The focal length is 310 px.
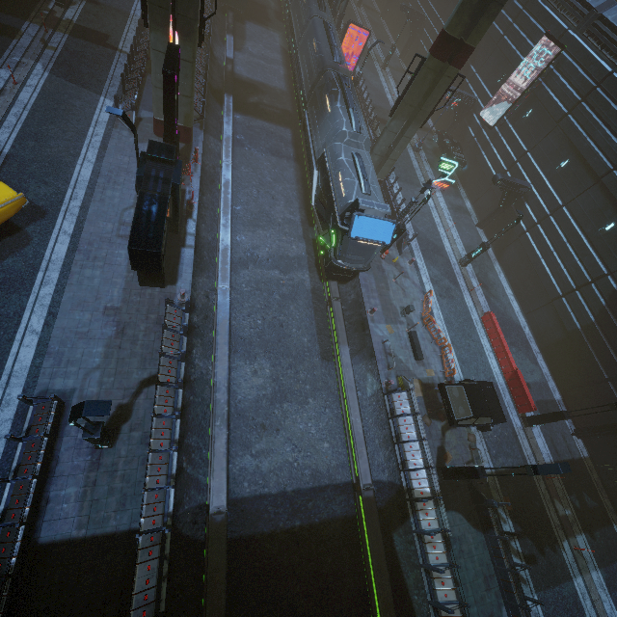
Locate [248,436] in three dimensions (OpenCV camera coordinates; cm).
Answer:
(-276, 586, 1414)

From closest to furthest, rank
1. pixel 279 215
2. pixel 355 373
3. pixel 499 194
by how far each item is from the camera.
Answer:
pixel 355 373
pixel 279 215
pixel 499 194

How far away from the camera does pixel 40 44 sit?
1923cm

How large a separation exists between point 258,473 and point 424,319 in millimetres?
13172

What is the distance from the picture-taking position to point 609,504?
18.6 meters

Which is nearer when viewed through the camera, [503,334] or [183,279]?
[183,279]

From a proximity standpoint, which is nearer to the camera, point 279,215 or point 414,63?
point 279,215

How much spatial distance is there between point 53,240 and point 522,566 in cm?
2580

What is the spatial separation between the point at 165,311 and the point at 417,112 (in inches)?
759

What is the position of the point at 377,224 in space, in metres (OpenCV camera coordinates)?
(3.54, -4.33, 15.84)

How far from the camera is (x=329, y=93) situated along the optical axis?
2209cm

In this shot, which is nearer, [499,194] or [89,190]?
[89,190]

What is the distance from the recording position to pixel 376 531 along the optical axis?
13531mm

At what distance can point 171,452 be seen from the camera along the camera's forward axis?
38.4ft

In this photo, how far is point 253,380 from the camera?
15.4 m

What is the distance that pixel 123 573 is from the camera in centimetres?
991

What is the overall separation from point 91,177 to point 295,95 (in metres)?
19.5

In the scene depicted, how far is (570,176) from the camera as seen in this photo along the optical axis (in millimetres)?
22266

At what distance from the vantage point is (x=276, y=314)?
17641mm

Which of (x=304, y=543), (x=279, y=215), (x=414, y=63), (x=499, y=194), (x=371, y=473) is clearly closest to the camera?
(x=304, y=543)

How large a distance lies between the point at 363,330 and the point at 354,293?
2608mm

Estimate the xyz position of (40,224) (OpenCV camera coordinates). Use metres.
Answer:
(-12.25, -3.86, 14.12)

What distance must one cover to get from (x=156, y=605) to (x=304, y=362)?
10.6 metres
